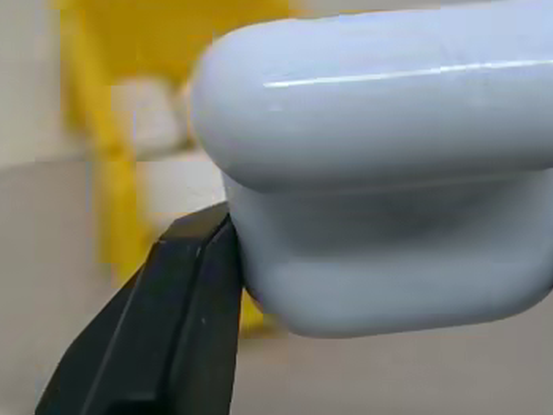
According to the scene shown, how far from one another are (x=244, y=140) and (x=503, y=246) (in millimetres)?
40

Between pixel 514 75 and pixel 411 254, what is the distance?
0.030 m

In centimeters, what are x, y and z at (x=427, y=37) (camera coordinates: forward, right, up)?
(7.2, 1.8, 2.0)

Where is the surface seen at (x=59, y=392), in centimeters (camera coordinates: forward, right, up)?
(6.6, -2.2, -1.9)

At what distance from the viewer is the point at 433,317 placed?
0.297 ft

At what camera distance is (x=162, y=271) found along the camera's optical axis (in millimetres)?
78

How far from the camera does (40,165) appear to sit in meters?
0.301

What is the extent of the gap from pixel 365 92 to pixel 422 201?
2.1 cm

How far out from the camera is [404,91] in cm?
7.0

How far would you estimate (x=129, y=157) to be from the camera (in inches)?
8.82

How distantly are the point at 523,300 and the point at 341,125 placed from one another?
4.0cm

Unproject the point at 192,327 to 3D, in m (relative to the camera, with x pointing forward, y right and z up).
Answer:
(0.070, -0.009, -0.013)

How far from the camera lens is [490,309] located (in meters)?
0.089

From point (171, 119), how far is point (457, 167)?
246mm

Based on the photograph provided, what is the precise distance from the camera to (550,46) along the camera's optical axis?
0.070m

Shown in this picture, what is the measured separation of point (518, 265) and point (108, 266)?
0.212 m

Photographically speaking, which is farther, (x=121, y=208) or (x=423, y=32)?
(x=121, y=208)

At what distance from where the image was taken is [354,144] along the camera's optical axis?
72mm

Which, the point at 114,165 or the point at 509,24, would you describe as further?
the point at 114,165

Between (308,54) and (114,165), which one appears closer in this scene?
(308,54)

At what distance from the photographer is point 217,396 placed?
79 mm
